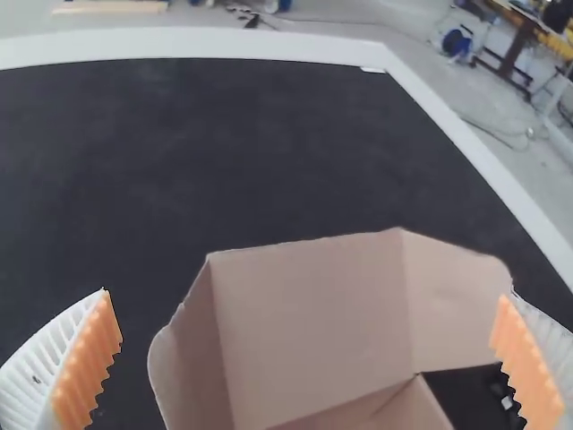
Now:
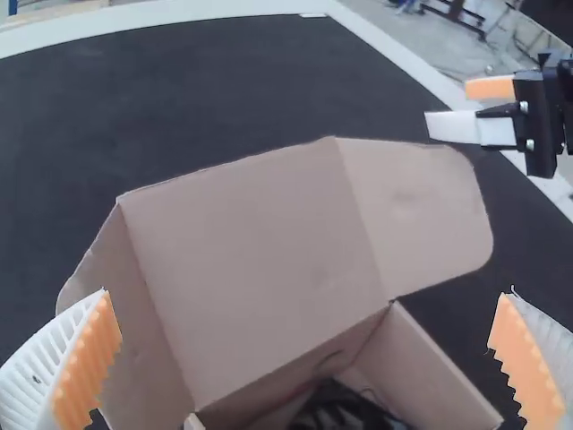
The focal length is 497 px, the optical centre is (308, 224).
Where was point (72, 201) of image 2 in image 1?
[125, 233]
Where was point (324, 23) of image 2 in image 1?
[383, 81]
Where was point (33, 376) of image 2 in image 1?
on the gripper
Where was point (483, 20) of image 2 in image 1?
[531, 80]
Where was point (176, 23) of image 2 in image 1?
[240, 59]
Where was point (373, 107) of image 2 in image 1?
[419, 178]
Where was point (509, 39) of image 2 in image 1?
[554, 105]
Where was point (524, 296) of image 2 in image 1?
hidden
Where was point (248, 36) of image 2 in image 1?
[308, 85]
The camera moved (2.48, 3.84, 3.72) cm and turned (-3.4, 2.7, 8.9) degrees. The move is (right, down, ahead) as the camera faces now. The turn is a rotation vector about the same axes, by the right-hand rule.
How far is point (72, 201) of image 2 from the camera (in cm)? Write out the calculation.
Same point in image 1: (125, 233)
Lens distortion: too large to triangulate
Estimated depth ≈ 46.6 cm
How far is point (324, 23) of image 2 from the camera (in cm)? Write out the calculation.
Same point in image 1: (383, 81)
Lens distortion: too large to triangulate
Estimated depth ≈ 98.7 cm
